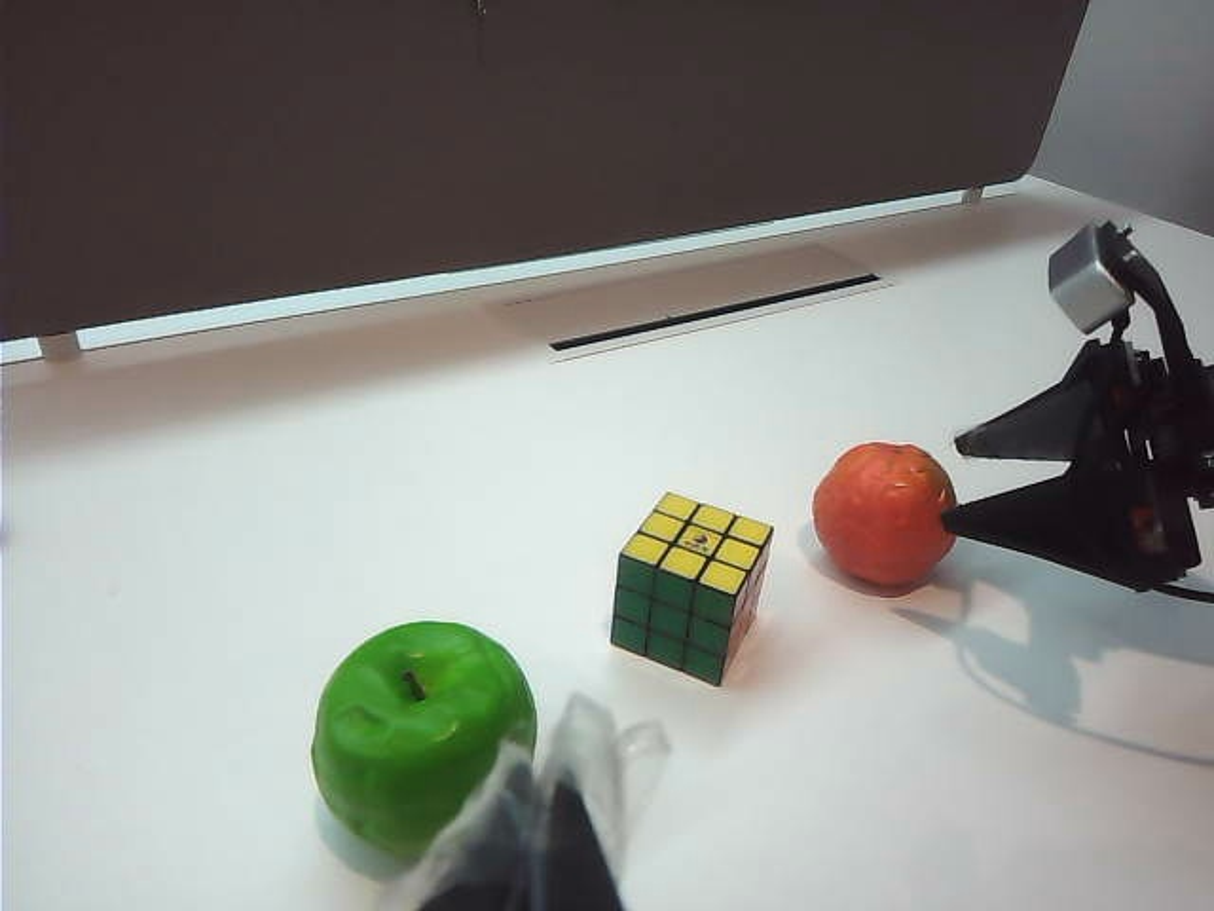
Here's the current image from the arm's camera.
To push the cube at (689, 577) closer to the fruit at (882, 498), which way in the camera image should the gripper shove it, right or left?

right

On a mirror-reversed display of this view, which side of the cube at (689, 577) would the fruit at (882, 498) show up on, right or left?

left

